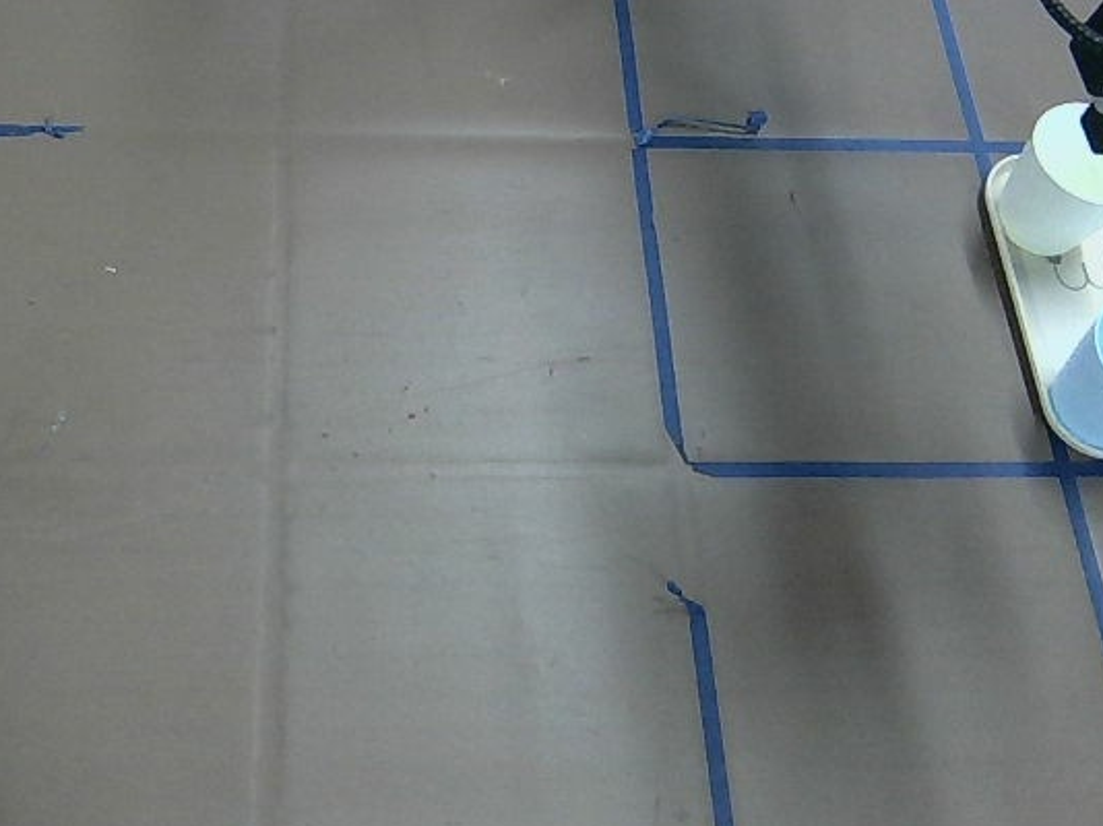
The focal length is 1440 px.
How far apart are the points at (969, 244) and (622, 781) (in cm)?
42.8
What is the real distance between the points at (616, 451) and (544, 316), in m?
0.098
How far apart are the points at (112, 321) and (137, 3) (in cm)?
25.4
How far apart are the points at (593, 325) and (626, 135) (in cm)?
15.2
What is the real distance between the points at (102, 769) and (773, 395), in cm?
45.4
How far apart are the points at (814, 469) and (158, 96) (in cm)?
49.3
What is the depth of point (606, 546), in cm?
83.9
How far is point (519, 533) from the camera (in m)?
0.839
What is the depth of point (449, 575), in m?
0.826
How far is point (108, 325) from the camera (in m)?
0.899
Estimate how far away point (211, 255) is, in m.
0.927
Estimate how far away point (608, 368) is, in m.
0.898
